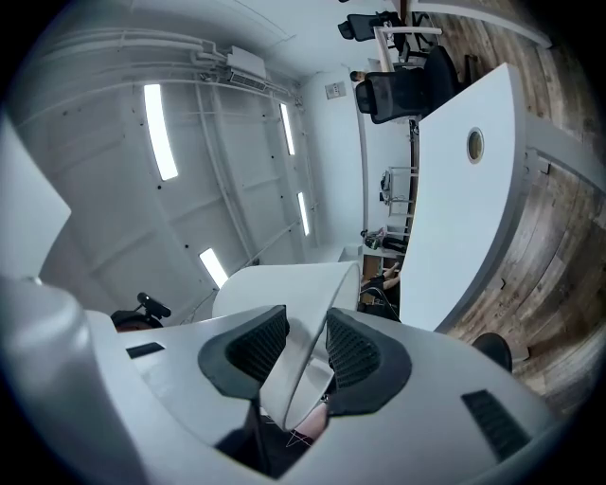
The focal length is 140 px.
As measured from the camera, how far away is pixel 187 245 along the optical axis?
6.469 ft

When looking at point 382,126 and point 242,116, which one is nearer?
point 242,116

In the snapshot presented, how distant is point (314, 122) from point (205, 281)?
4.73 metres

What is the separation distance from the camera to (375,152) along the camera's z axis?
3242 mm

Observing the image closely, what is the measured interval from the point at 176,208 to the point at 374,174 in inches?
177.62

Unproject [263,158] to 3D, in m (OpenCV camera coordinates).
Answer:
(-0.949, -1.862, 3.023)

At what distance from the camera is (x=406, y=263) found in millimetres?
727

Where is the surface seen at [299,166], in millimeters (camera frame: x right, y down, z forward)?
(-142, -2139, 3972)

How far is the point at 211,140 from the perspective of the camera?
6.313ft

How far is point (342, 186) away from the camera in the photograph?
410.6 centimetres

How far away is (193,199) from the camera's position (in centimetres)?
195.6

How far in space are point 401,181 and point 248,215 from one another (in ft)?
12.78

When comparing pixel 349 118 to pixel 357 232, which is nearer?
pixel 349 118

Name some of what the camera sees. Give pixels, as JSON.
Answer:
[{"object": "shade", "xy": [284, 284]}]

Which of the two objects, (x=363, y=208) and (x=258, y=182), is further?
(x=363, y=208)

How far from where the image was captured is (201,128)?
1.74 metres

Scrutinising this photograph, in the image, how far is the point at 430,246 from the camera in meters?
0.39

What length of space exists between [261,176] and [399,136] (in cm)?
357.0
